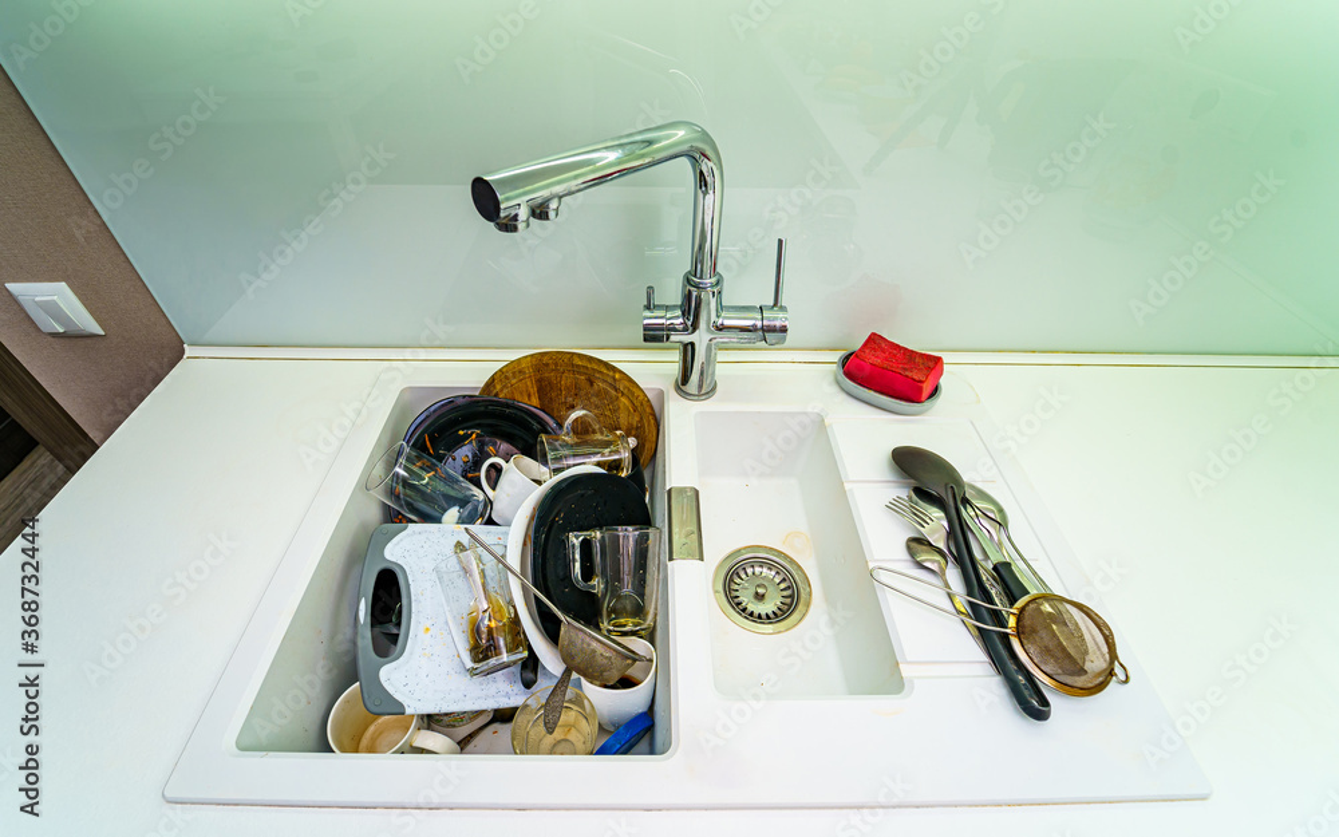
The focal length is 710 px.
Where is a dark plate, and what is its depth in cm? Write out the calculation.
Location: (476, 433)
Opposite edges: (410, 446), (552, 417)
Span in the image = sqrt((552 - 410)^2 + (446 - 417)^2) = 145 px
Actual span: about 17.7 cm
Depth = focal length * actual span / span in the image = 710 * 17.7 / 145 = 86.7 cm
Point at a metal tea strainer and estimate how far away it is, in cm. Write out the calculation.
Location: (1046, 636)
Opposite edges: (872, 567), (1129, 674)
Span in the image = sqrt((1129 - 872)^2 + (674 - 567)^2) = 278 px
Actual span: about 24.6 cm
Depth = focal length * actual span / span in the image = 710 * 24.6 / 278 = 62.8 cm
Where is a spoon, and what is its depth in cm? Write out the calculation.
Location: (951, 500)
Opposite edges: (919, 449), (1037, 719)
Span in the image = sqrt((1037 - 919)^2 + (719 - 449)^2) = 295 px
Actual span: about 30.2 cm
Depth = focal length * actual span / span in the image = 710 * 30.2 / 295 = 72.7 cm
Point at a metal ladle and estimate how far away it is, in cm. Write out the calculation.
Location: (575, 650)
Opposite edges: (470, 529), (604, 685)
Span in the image = sqrt((604 - 470)^2 + (685 - 529)^2) = 206 px
Actual span: about 19.1 cm
Depth = focal length * actual span / span in the image = 710 * 19.1 / 206 = 65.8 cm
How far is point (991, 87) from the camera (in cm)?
81.0
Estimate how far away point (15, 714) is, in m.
0.59
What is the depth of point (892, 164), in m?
0.86
